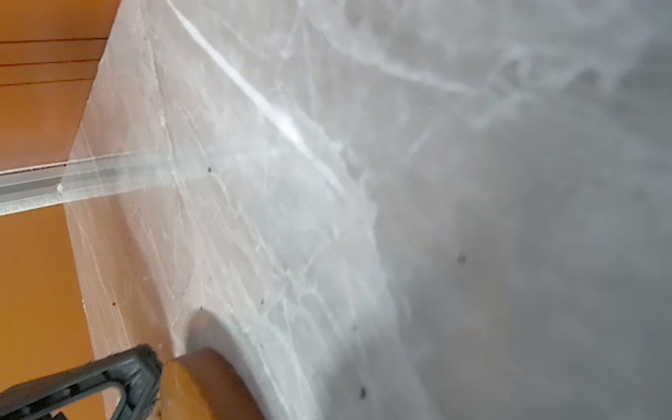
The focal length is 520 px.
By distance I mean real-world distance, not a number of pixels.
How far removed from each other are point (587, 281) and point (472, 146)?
1.7 centimetres

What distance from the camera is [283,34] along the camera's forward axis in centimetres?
8.8

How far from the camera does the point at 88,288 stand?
1.644ft

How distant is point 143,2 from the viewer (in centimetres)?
15.8

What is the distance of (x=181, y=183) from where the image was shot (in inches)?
6.26

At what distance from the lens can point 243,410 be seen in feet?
0.434

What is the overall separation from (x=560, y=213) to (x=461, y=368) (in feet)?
0.083

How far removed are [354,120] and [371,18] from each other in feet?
0.046

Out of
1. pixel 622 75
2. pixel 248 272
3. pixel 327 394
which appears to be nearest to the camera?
pixel 622 75

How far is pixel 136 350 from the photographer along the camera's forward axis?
20.4 cm

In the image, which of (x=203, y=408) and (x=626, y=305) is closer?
(x=626, y=305)

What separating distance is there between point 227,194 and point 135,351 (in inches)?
4.31

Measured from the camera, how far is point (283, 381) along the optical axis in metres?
0.117

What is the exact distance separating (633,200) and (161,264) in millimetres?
186

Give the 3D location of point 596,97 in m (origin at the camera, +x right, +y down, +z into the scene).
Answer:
(0.022, -0.009, 0.045)

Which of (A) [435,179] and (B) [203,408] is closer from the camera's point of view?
(A) [435,179]

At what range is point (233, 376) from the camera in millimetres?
142

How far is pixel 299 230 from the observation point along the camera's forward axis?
0.318 ft

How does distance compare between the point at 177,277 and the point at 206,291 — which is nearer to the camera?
the point at 206,291

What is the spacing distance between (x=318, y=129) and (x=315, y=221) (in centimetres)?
1.6

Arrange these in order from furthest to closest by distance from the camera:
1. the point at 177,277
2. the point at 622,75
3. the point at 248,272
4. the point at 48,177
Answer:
the point at 48,177
the point at 177,277
the point at 248,272
the point at 622,75

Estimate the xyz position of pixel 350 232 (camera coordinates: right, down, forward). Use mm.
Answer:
(2, 3, 82)

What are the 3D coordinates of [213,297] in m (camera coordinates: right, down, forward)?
(-0.036, 0.023, 0.151)
